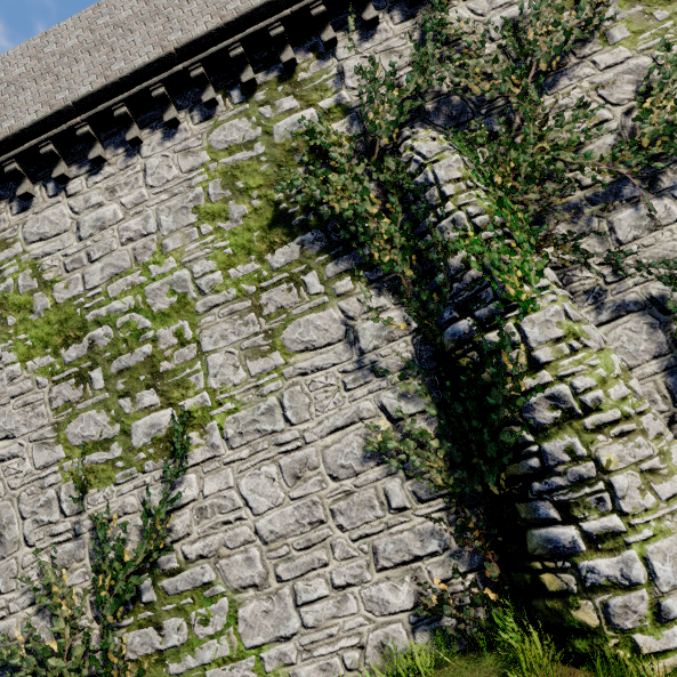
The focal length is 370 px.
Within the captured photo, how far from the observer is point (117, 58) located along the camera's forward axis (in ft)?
28.9

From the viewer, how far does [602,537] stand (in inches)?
184

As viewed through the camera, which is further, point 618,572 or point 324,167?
point 324,167

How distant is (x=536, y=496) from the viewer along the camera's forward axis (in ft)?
17.3

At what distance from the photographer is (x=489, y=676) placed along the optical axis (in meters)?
4.89

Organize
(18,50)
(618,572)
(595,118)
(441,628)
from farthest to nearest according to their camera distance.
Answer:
(18,50) > (595,118) > (441,628) > (618,572)

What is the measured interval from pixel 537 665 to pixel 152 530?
6480mm

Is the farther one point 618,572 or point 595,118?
point 595,118

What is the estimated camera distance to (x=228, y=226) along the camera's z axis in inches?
314

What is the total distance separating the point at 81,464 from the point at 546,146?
34.3ft

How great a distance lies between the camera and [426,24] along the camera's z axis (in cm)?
769

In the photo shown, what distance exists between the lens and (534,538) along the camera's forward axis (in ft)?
17.2

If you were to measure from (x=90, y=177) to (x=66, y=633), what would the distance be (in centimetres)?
957

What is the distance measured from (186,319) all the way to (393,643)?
698 cm

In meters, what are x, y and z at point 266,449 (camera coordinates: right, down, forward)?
(-1.35, 2.11, 6.89)

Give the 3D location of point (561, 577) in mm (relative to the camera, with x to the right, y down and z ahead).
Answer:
(3069, 3290, 4861)

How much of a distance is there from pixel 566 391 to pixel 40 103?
41.6ft

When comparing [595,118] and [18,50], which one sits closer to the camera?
[595,118]

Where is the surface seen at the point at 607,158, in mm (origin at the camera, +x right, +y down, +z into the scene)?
(4725, -3147, 6370)

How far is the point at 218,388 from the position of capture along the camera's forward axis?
24.0ft

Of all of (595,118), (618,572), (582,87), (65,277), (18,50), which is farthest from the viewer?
(18,50)

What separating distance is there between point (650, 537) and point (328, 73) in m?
10.1

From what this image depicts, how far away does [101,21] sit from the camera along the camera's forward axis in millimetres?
9153
